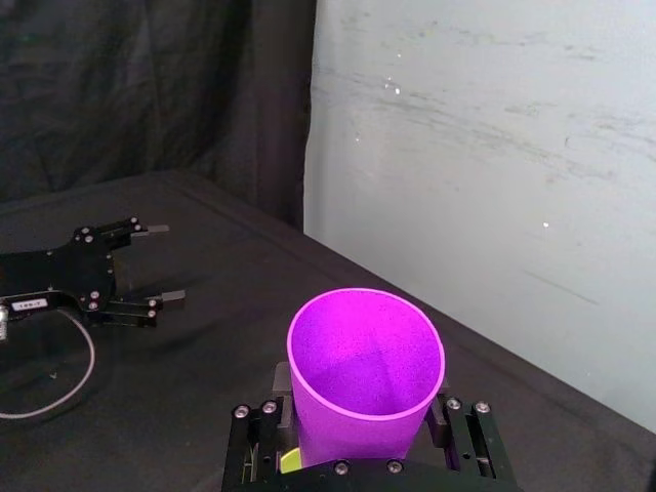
Quick check: how far is the spot at (265,470) from the spot at (175,384) (inches)?
10.6in

Distance of the spot at (99,403) from the lens (inches)?
13.6in

depth of the spot at (236,117)
Give it in inches.
32.3in

Give me the depth of the spot at (81,360). Give it in inches.
15.0in

The spot at (265,470) and the spot at (552,472): which of them is farther from the lens?
the spot at (552,472)

How far off is the spot at (175,384) from whoever took this picture (inches)?
14.5in

Estimate depth: the spot at (118,175). Give it in inches.
29.0in

